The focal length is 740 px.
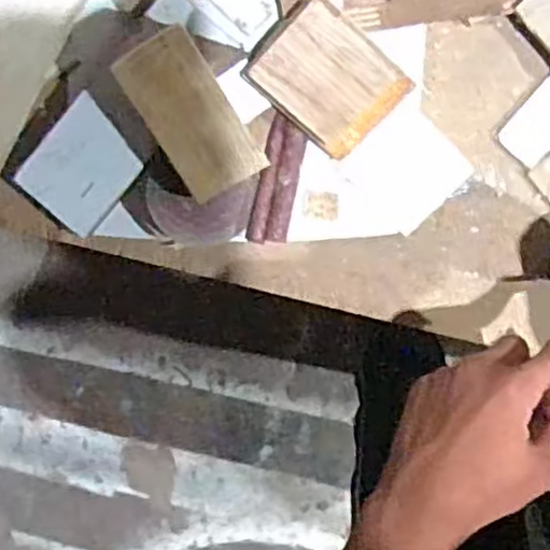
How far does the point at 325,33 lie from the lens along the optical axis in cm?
47.0

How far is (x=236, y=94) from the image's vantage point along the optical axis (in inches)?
20.46

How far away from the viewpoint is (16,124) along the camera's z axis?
52.9 centimetres

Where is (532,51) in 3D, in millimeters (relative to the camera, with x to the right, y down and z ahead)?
(187, -163, 530)

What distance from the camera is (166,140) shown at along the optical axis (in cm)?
50.7

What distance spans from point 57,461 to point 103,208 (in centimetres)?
98.6

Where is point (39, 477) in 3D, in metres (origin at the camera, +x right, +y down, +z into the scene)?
(-0.443, 0.379, 1.418)

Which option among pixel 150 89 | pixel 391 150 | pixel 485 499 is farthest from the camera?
pixel 391 150

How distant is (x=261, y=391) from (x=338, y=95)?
966 millimetres

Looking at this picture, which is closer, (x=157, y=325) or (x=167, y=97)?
(x=167, y=97)

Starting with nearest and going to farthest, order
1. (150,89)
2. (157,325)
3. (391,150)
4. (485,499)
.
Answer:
(485,499)
(150,89)
(391,150)
(157,325)

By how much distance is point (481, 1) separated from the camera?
1.687 feet

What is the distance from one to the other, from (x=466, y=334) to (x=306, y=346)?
0.808 m

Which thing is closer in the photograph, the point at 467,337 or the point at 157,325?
the point at 467,337

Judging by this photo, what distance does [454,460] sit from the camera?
1.401 ft

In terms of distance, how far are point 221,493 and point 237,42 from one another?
1034 millimetres

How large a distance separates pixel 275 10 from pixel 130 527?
115.5cm

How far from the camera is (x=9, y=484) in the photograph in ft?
4.697

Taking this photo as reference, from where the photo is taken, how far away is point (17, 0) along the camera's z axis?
19.94 inches

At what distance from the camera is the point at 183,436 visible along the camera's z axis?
1.399m

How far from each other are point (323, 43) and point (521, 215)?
0.201 m

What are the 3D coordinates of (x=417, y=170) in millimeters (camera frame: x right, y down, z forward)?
(106, -78, 547)

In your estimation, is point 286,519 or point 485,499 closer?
point 485,499
